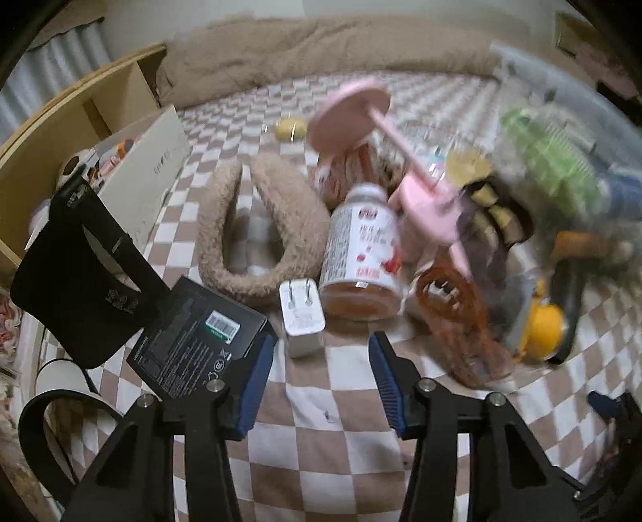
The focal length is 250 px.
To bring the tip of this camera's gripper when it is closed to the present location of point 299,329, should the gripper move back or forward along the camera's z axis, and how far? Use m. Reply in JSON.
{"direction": "forward", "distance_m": 0.033}

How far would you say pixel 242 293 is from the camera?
19.3cm

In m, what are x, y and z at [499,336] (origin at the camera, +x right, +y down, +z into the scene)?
(0.129, 0.044, 0.137)

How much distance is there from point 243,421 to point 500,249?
0.209 meters

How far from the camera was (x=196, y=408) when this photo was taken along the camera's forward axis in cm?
6.3

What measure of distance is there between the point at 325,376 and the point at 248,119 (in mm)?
523

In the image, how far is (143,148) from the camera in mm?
258

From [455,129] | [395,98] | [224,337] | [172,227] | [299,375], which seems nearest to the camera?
[224,337]

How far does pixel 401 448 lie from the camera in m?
0.144

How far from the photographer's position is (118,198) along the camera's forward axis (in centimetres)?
22.5

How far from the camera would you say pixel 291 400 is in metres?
0.175

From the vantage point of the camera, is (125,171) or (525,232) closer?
(525,232)

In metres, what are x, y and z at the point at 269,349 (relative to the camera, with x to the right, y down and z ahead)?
(-0.024, 0.036, 0.114)

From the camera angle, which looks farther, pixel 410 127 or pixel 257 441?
pixel 410 127

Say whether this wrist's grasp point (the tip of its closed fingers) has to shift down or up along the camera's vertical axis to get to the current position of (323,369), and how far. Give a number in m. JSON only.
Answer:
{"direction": "down", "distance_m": 0.042}

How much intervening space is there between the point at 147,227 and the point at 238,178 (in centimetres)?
19.9

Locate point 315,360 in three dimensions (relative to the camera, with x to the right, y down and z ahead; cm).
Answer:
(-0.2, 7.0, 19.4)

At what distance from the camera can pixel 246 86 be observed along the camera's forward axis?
0.568 metres

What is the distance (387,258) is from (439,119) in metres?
0.389

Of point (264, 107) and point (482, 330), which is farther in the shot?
point (264, 107)

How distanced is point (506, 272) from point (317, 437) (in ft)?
0.630

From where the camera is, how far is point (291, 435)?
159 millimetres

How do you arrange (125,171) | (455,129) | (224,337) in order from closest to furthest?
(224,337), (125,171), (455,129)

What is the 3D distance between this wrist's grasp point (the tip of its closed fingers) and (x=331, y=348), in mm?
74

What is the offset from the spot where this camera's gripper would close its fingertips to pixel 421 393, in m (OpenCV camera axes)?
(0.034, 0.004, -0.062)

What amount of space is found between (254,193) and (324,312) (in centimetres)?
19.0

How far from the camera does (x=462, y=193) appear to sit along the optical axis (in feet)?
0.575
